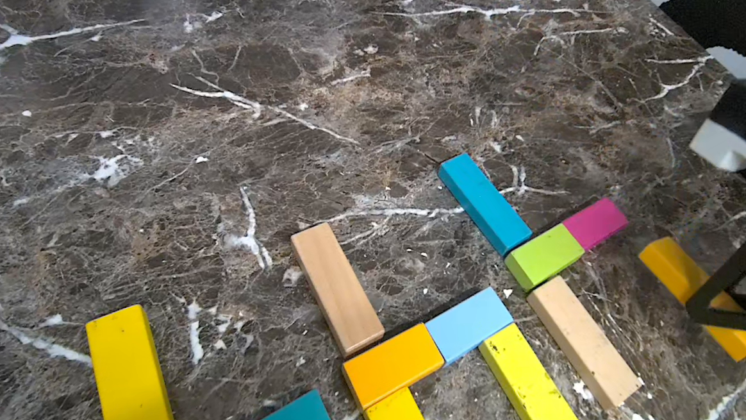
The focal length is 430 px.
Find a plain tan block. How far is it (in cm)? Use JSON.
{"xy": [338, 288], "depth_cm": 29.4}
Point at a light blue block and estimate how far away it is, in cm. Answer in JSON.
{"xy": [470, 326], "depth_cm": 29.9}
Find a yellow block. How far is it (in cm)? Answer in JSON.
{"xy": [134, 392], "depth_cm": 23.9}
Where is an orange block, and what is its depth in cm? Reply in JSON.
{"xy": [393, 364], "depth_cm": 27.3}
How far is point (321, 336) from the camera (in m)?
0.288
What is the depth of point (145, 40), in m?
0.396
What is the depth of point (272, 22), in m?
0.442
